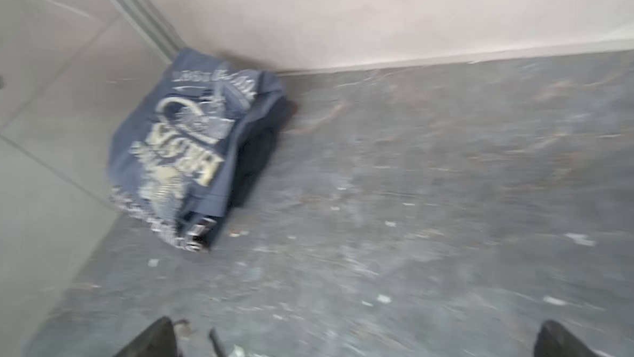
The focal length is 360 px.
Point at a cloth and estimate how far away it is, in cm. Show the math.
Pixel: (207, 121)
Endpoints: (139, 217), (253, 70)
Apparent size = sqrt((253 - 139)^2 + (217 - 70)^2) = 186 px
Actual size: about 24.1 cm
Depth = focal length * actual size / apparent size = 360 * 24.1 / 186 = 46.6 cm
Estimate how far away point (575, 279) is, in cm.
27.3
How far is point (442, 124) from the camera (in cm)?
41.8
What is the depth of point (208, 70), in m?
0.531
